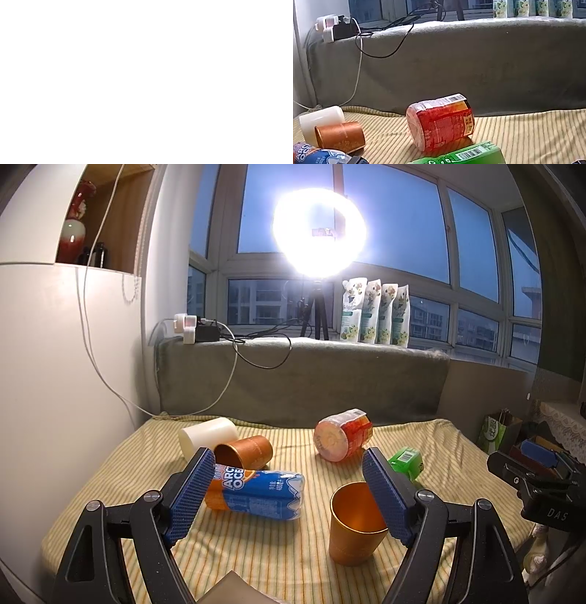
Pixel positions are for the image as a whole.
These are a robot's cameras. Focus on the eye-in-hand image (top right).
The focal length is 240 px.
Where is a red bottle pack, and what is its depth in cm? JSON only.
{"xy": [441, 125], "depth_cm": 36.8}
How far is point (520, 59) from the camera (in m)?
0.510
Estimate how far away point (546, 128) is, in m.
0.425
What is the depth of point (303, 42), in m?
0.628
